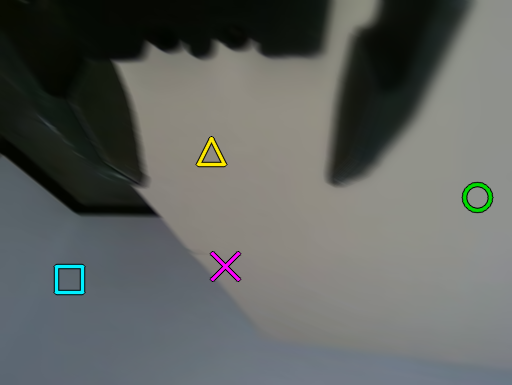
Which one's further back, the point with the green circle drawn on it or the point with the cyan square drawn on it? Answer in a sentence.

Depth comparison of the point with the green circle drawn on it and the point with the cyan square drawn on it: the farther is the point with the cyan square drawn on it.

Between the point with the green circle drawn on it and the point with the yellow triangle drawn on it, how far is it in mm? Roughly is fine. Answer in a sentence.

The distance separating the point with the yellow triangle drawn on it and the point with the green circle drawn on it is roughly 241 mm.

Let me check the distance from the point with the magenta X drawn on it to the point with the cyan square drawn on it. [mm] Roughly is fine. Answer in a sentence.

In the real scene, the point with the magenta X drawn on it and the point with the cyan square drawn on it are separated by 1179 mm, point to point.

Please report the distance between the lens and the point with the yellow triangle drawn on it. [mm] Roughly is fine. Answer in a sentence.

Measured from the camera, the point with the yellow triangle drawn on it is 285 mm away.

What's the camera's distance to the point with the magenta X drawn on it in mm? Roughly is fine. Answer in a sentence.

In this image, the depth of the point with the magenta X drawn on it is roughly 502 mm.

